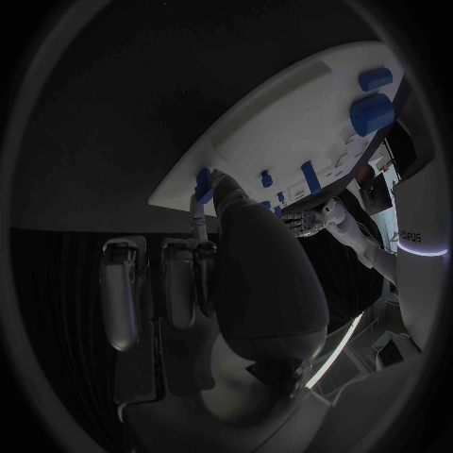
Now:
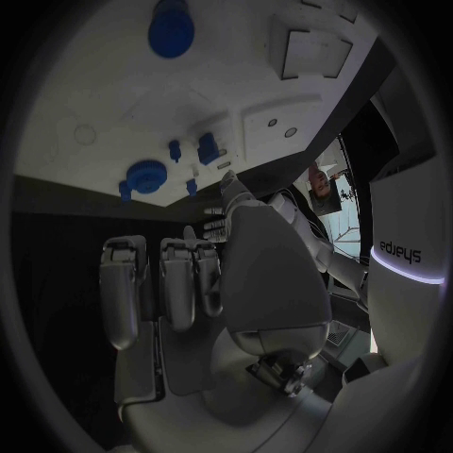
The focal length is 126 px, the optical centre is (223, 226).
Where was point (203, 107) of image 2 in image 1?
[298, 178]
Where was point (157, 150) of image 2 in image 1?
[271, 197]
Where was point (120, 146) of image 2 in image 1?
[256, 198]
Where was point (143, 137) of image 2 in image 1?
[269, 193]
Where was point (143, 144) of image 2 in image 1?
[267, 196]
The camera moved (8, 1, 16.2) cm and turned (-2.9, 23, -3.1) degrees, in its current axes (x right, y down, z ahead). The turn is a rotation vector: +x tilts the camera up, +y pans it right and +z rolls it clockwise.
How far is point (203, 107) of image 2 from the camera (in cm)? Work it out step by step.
Match in image 1: (298, 178)
Lens distortion: too large to triangulate
Depth ≈ 10.4 cm
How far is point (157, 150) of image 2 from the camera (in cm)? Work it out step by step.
Match in image 1: (271, 197)
Lens distortion: too large to triangulate
Depth ≈ 13.5 cm
